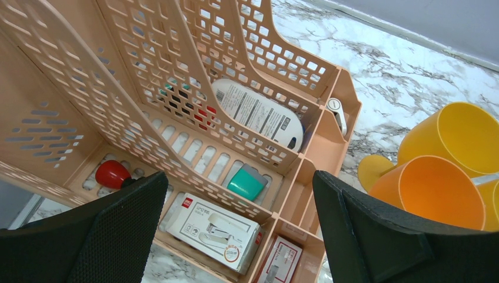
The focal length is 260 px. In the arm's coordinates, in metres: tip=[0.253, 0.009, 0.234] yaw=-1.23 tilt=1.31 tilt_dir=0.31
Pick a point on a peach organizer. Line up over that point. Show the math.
Peach organizer: at (59, 65)
Spot straight below the gripper: (224, 219)
Offset right in the picture ≈ -0.134 m
Offset up in the picture ≈ 0.088 m
Picture right, in the arm's axes = (cos(yaw), sin(yaw)) = (cos(-1.23), sin(-1.23)) = (0.334, -0.942)
Picture up, in the arm's axes = (-sin(yaw), cos(yaw)) = (0.942, 0.334)
Move = offset right × picture right + offset up × picture up = -0.134 × (0.334, -0.942) + 0.088 × (0.942, 0.334) = (0.038, 0.156) m
New position = tip + move = (0.253, 0.009) + (0.038, 0.156) = (0.291, 0.165) m
Length of the move = √(0.038² + 0.156²) = 0.161 m
Lined up before the move (within 0.02 m)? 0.161 ≥ 0.02, so no
